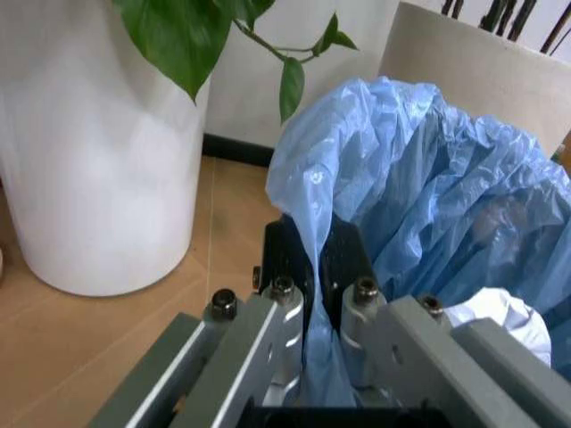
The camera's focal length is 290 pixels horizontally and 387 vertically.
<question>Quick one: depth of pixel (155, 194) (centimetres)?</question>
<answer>Close to 51.3 centimeters.</answer>
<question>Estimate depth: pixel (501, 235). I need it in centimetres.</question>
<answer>Roughly 19.7 centimeters from the viewpoint.</answer>
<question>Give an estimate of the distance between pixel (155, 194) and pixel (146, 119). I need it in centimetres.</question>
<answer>About 11.1 centimeters apart.</answer>
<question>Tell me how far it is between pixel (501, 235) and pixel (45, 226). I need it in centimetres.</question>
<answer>Around 61.6 centimeters, point to point.</answer>
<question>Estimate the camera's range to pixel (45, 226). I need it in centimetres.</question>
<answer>Close to 48.2 centimeters.</answer>
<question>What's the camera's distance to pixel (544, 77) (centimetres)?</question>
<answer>It's roughly 48.2 centimeters from the lens.</answer>
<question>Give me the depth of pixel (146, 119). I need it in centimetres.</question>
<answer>44.0 centimeters from the camera.</answer>
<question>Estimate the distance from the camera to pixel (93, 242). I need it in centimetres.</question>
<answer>Looks like 49.4 centimeters.</answer>
